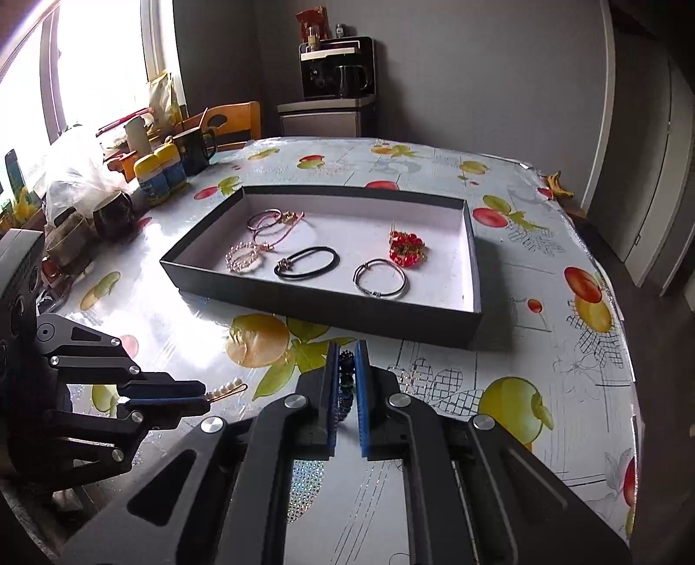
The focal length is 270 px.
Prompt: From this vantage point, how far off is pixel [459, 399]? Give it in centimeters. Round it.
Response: Around 16 centimeters.

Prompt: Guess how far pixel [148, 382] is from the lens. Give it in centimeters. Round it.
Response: Around 12 centimeters.

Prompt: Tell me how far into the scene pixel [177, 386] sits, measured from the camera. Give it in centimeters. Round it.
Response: Around 13 centimeters.

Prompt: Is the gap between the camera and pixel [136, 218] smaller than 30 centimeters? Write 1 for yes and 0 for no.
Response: 0

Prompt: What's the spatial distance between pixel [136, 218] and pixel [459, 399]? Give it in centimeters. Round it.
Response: Around 61 centimeters.

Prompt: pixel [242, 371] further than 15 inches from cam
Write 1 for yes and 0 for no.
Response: 0

